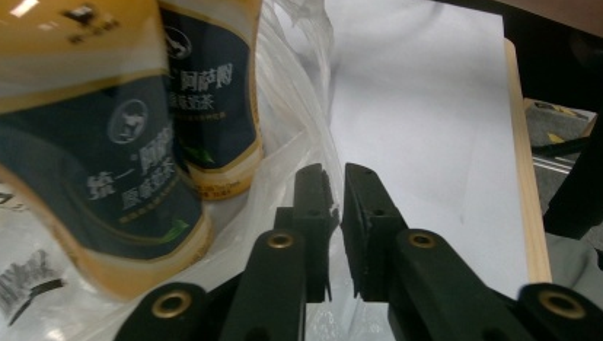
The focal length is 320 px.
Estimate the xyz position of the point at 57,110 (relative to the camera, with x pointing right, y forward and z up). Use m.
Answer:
(-0.054, 0.070, 0.013)

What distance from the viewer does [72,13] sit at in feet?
0.208

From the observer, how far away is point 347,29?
33.9cm

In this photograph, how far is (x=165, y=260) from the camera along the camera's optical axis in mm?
129

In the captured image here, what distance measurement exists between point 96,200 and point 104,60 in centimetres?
4.3

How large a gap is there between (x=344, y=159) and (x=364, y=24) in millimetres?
209

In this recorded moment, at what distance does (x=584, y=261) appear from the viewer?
28.8 centimetres

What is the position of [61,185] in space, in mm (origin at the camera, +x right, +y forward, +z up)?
(-64, 84, -4)

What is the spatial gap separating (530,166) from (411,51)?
155 mm

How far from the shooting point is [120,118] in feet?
0.268

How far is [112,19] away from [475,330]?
9.1 centimetres

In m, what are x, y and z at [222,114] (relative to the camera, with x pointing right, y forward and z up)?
(-0.035, 0.140, 0.025)

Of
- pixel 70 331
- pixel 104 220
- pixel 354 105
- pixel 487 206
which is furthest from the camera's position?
pixel 354 105

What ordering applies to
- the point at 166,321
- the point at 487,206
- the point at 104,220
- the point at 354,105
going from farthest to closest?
the point at 354,105 > the point at 487,206 > the point at 104,220 > the point at 166,321

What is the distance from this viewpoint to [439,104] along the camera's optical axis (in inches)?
10.55

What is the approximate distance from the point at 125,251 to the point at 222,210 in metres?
0.067

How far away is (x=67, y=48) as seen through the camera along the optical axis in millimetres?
65

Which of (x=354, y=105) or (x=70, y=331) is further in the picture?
(x=354, y=105)

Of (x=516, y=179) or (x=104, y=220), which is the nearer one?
(x=104, y=220)

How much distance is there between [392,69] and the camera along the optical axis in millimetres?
296

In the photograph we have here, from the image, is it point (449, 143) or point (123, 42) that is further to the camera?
point (449, 143)

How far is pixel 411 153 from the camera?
0.227 m

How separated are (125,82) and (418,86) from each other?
10.17 inches
